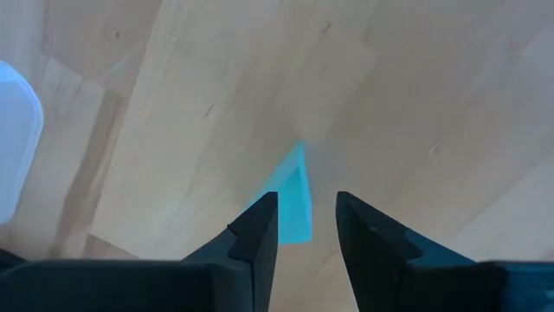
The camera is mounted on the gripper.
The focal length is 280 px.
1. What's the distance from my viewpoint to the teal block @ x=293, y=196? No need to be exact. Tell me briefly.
Somewhere near 16 cm.
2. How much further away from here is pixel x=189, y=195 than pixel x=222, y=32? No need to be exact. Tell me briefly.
I'd say 4 cm.
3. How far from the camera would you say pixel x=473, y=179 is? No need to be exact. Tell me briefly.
It's roughly 15 cm from the lens.
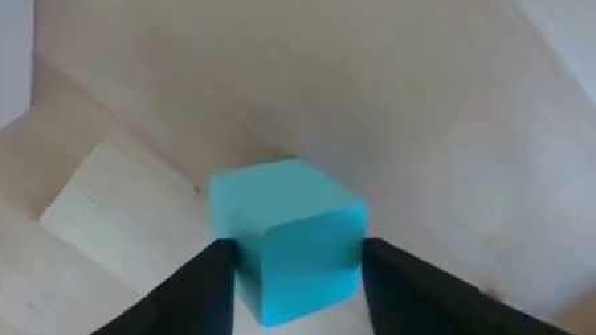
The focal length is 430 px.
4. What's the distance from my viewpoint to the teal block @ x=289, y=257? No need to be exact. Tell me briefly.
Somewhere near 10 cm.
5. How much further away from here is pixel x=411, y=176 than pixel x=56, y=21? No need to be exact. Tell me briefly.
I'd say 2 cm.
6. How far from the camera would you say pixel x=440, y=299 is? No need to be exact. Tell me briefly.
It's roughly 7 cm from the lens.
